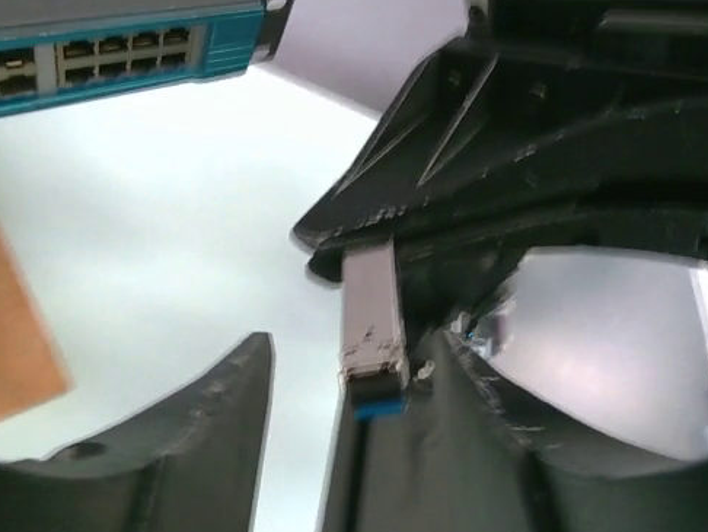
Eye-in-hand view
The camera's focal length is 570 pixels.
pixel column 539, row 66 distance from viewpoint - 15.9 cm
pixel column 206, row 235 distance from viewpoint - 56.0 cm
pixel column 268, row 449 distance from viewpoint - 47.9 cm
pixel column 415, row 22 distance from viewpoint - 69.1 cm
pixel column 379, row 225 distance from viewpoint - 16.2 cm
